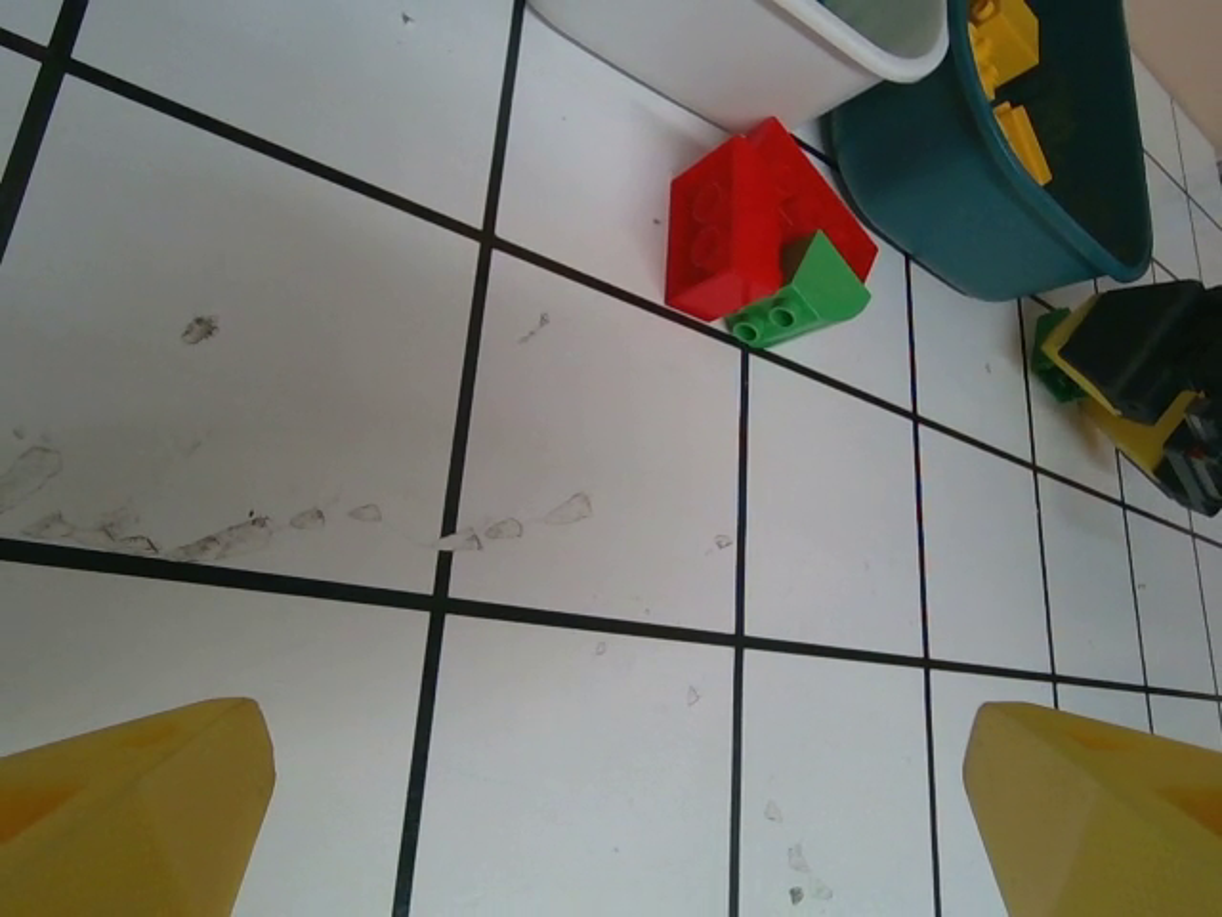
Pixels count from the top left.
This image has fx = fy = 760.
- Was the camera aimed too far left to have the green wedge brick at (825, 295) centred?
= yes
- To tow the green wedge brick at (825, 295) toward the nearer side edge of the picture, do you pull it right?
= yes
